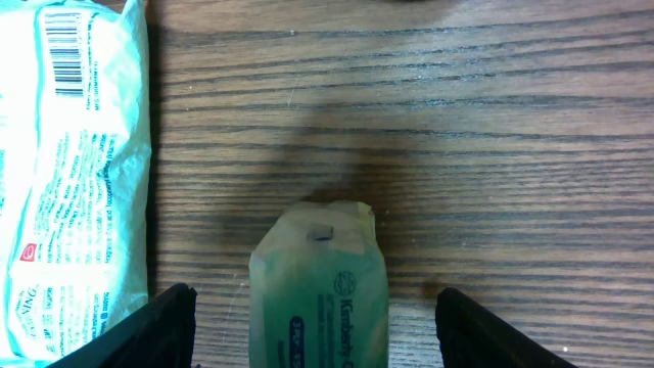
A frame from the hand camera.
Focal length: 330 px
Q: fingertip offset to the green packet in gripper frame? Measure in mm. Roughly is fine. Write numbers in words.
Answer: left by zero millimetres; up by thirty-one millimetres; back by twenty-six millimetres
